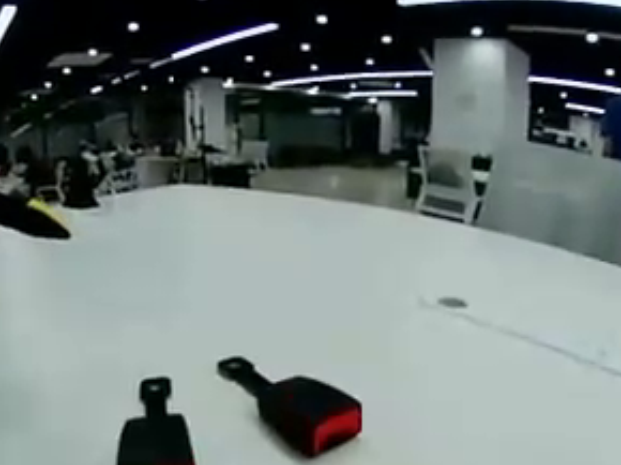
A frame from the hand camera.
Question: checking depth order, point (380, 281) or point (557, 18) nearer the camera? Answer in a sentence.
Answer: Point (380, 281) is nearer.

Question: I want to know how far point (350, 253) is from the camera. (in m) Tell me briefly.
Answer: 0.81 m.

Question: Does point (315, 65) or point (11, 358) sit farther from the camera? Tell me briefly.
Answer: Farther: point (315, 65)

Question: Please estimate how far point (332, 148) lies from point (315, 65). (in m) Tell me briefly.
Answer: roughly 1.33 m

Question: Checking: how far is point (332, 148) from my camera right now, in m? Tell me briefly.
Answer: 6.56 m, roughly.

